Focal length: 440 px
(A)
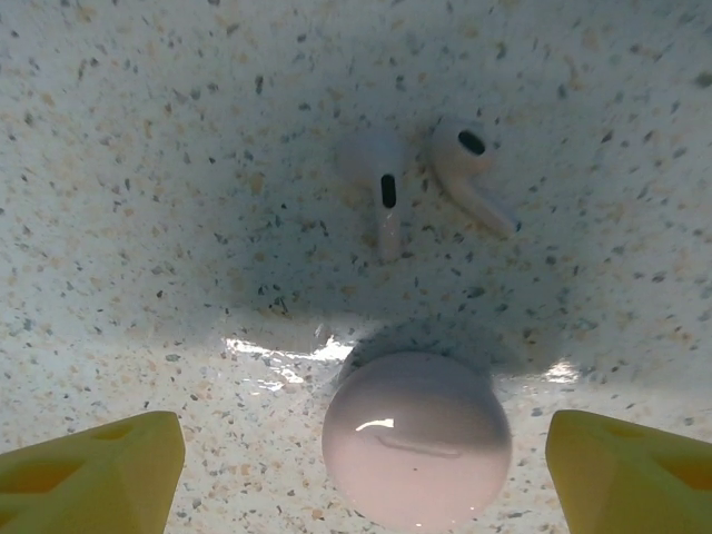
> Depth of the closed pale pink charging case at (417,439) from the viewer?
10.8 centimetres.
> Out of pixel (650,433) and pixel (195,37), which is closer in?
Pixel (650,433).
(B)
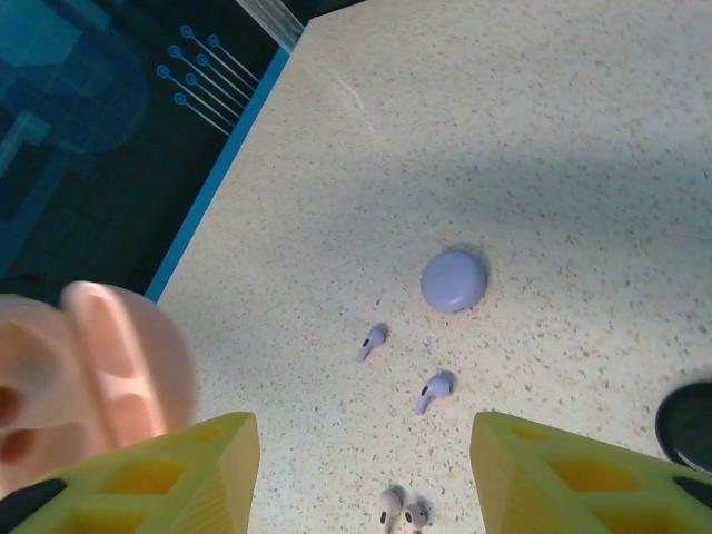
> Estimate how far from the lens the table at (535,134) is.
34.8 centimetres.
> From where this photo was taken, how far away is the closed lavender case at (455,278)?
31.7 centimetres.
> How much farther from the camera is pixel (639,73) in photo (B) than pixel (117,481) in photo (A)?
24.3 centimetres.
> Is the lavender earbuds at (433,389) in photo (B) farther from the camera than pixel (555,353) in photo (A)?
Yes.
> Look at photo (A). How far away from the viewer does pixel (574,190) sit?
10.6 centimetres.
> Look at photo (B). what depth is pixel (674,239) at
25.6 centimetres.
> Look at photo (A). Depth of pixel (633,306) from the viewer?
11.1 centimetres.
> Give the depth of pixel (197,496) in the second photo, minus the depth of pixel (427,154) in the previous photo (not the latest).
-4.7 centimetres.
